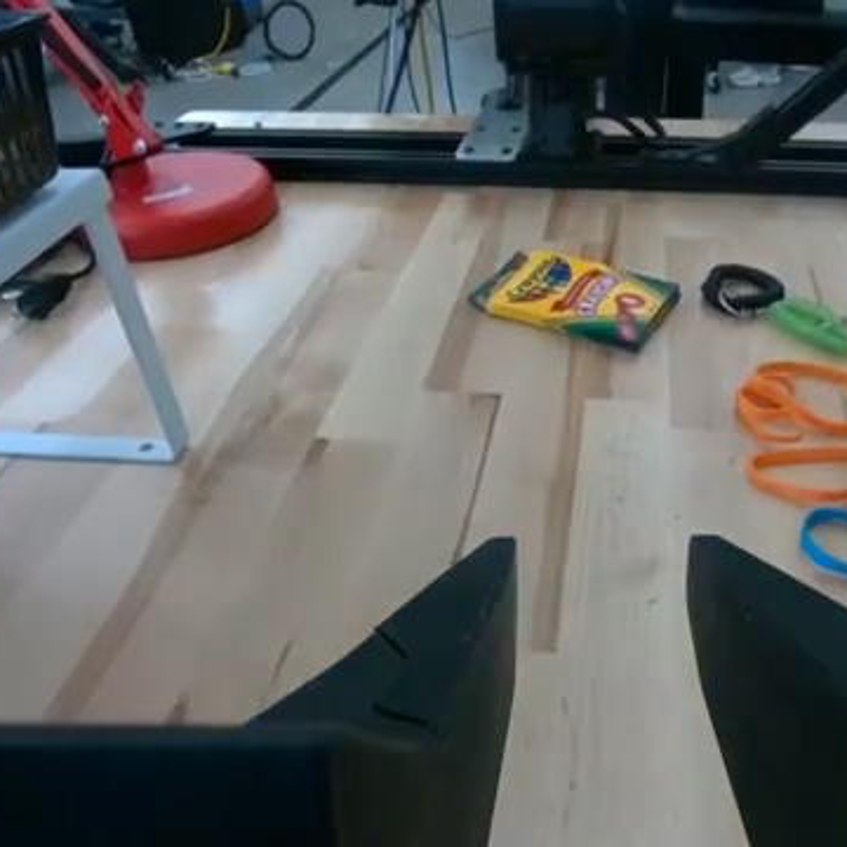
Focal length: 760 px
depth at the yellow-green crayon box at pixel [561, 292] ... 46.5 cm.
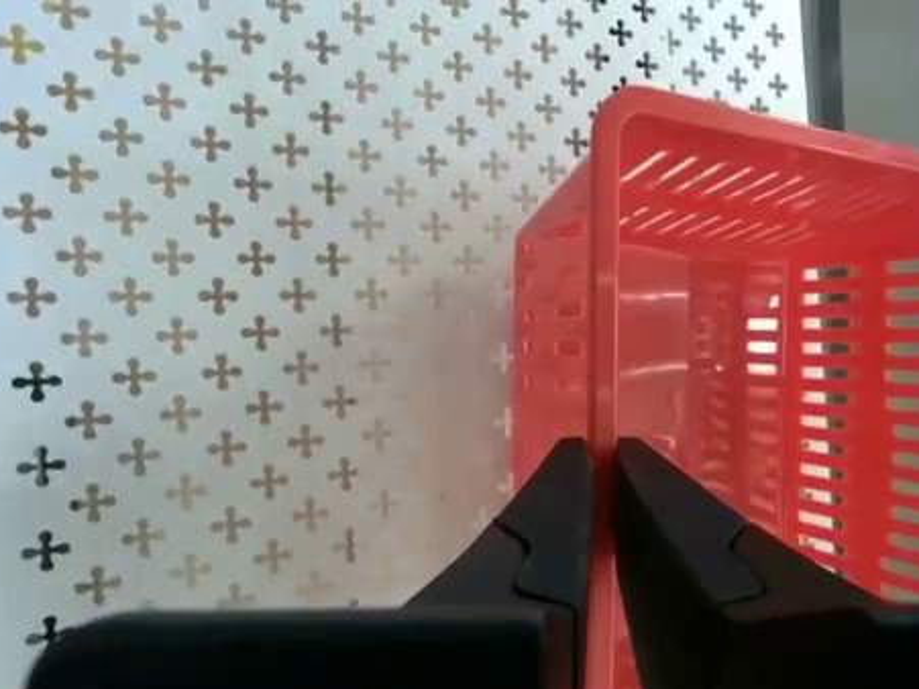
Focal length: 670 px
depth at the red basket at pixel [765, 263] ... 21.5 cm.
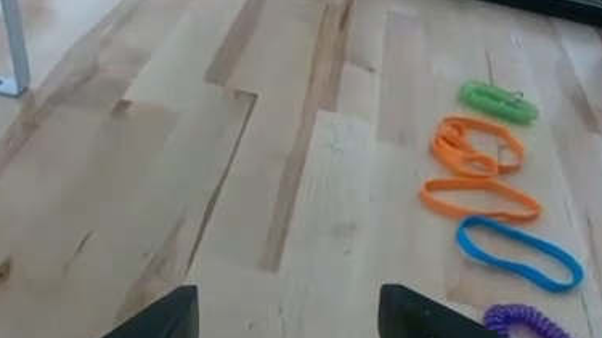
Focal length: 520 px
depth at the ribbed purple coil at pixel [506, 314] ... 26.2 cm.
